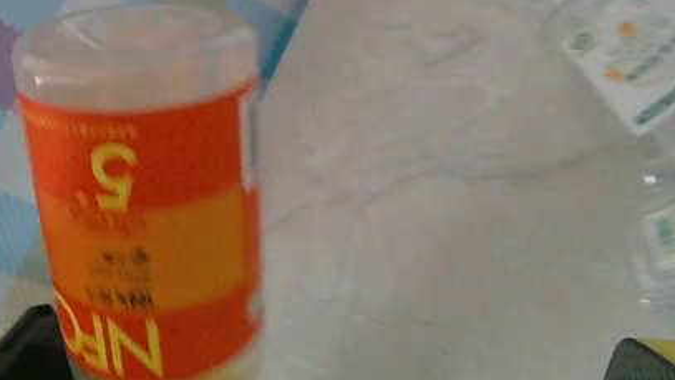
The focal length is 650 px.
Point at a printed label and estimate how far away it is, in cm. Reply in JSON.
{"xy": [148, 199], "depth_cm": 14.2}
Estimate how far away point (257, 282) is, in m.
0.172
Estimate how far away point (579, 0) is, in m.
0.382
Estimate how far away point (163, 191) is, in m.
0.142
